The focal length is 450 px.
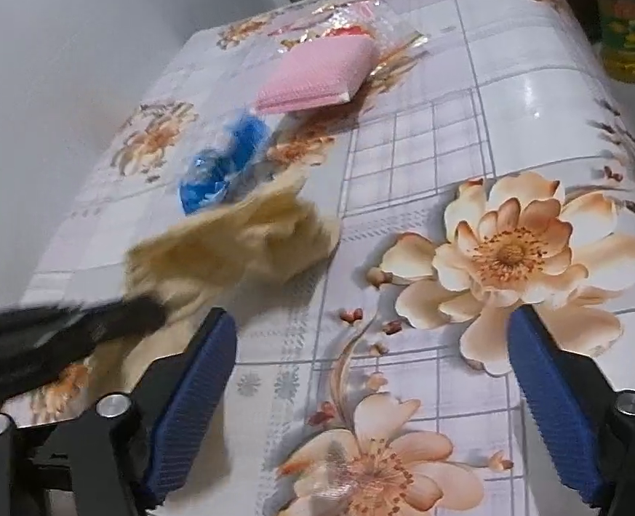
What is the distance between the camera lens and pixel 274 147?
38.2 centimetres

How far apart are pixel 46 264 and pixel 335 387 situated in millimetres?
428

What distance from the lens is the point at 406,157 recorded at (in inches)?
11.39

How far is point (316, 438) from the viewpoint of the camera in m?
0.20

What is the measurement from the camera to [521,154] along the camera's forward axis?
0.24m

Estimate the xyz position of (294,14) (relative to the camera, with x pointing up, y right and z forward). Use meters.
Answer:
(0.365, -0.042, 0.611)

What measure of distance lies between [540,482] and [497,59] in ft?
0.98

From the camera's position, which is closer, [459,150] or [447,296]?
[447,296]

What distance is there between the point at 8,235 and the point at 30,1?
352 millimetres

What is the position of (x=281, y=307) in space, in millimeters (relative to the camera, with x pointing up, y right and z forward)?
(-29, -22, 266)

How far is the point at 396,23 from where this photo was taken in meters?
0.43

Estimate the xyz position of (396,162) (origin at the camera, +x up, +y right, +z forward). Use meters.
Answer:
(0.063, 0.052, 0.292)

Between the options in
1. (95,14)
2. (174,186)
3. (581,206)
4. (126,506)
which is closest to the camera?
(126,506)

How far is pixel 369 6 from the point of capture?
0.50 meters

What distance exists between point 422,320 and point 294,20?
540 millimetres

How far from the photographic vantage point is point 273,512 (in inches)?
7.42

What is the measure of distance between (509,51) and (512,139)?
0.11 m

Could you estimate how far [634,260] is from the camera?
6.58 inches

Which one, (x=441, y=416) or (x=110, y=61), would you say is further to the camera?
(x=110, y=61)

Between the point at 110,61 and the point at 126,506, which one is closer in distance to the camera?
the point at 126,506

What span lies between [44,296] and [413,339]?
41.3cm

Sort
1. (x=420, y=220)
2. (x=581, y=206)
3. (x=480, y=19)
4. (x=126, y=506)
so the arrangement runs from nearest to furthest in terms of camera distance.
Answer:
(x=126, y=506) → (x=581, y=206) → (x=420, y=220) → (x=480, y=19)

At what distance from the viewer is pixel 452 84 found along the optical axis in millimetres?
314
